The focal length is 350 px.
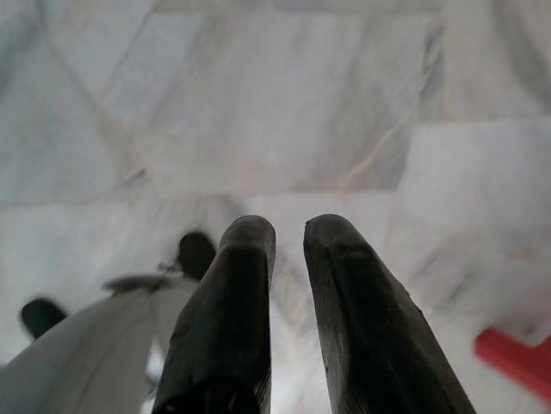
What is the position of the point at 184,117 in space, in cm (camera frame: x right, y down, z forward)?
(-16.4, -15.6, 63.3)

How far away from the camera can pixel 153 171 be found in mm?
635

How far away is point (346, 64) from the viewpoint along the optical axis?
640mm

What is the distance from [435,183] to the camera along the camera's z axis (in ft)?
2.16

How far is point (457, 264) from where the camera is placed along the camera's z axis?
674 millimetres

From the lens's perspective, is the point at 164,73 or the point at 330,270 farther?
the point at 164,73

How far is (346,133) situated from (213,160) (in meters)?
0.25

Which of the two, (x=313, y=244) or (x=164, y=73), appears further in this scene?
(x=164, y=73)

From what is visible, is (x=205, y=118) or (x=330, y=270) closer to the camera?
(x=330, y=270)

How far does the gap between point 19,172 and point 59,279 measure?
0.684 feet

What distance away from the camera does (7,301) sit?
0.64m

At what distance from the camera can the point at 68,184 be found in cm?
63.0

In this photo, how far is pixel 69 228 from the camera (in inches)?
24.98

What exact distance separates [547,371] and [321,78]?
0.61 m

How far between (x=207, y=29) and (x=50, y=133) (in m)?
0.34

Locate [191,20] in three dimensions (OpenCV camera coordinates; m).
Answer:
(-0.150, -0.330, 0.624)

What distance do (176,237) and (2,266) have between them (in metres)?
0.32

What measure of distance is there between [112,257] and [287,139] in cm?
39.0

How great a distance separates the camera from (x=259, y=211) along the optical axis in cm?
64.9

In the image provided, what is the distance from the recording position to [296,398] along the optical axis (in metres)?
0.67

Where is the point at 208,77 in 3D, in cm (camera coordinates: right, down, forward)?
(-12.0, -22.9, 63.1)
